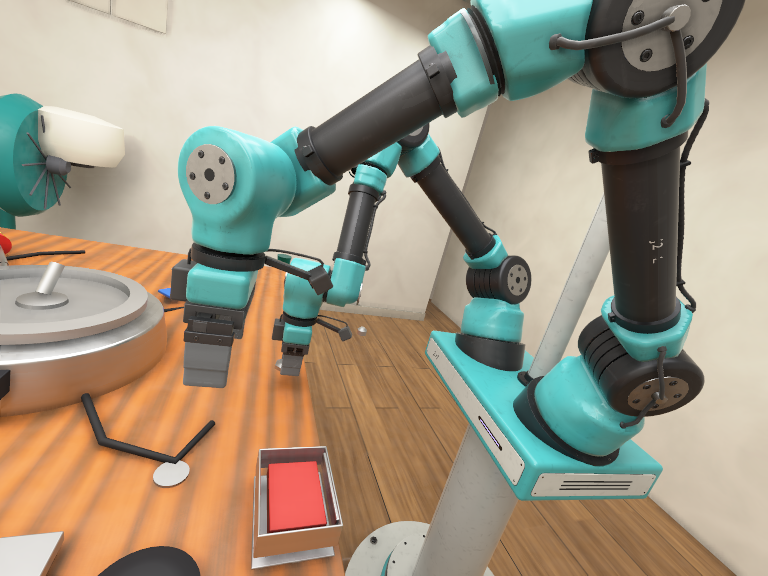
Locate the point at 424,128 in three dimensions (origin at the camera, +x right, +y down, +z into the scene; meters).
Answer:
(0.085, -0.336, 0.728)

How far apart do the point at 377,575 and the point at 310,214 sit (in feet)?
7.61

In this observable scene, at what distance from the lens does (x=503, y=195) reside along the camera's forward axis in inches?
124.64

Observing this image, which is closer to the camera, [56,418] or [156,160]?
[56,418]

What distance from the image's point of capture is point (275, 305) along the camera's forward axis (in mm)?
1128

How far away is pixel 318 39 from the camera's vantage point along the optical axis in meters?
2.37

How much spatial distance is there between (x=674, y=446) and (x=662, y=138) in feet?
6.77

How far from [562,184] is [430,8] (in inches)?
63.24

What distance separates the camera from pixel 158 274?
113.0 centimetres

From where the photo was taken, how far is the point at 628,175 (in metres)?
0.36

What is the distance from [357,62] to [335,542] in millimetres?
2838

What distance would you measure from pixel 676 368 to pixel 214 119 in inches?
107.87

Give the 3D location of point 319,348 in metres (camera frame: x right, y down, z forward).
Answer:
(-0.449, 0.421, 2.407)

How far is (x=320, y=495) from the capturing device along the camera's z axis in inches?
18.45

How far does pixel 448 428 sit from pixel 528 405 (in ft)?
4.61

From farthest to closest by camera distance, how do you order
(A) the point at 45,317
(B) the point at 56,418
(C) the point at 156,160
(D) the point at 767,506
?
(C) the point at 156,160
(D) the point at 767,506
(A) the point at 45,317
(B) the point at 56,418

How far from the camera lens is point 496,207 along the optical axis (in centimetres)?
323.6

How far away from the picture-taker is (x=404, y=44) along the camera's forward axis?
254.6 centimetres

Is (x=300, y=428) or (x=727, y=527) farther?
(x=727, y=527)

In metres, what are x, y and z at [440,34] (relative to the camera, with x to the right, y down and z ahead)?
(0.050, -0.225, 0.306)

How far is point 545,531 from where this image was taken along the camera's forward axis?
56.40 inches

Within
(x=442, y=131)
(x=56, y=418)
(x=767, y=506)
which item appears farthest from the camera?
(x=442, y=131)

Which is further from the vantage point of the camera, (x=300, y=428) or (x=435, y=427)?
(x=435, y=427)
